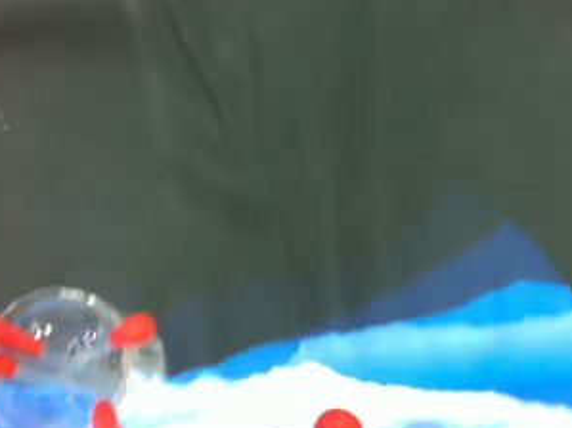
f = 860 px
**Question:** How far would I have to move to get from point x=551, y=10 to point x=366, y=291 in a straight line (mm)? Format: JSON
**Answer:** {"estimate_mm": 201}

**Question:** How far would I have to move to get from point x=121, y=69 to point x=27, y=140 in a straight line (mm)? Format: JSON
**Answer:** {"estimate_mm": 69}

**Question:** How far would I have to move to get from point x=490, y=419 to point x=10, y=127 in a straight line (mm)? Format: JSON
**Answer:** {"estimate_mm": 327}

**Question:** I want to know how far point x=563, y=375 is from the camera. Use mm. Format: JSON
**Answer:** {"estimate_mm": 468}

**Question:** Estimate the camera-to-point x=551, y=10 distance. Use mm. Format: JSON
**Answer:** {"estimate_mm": 508}

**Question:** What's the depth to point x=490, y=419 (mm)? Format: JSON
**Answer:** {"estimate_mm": 468}

